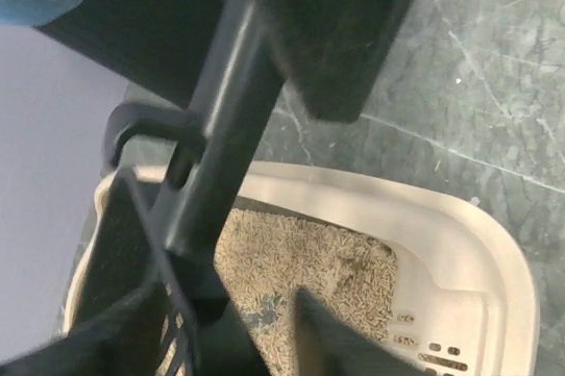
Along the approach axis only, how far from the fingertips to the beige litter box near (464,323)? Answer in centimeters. About 2.7 cm
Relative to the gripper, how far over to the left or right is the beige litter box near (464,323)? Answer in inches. Right: 4.4 in
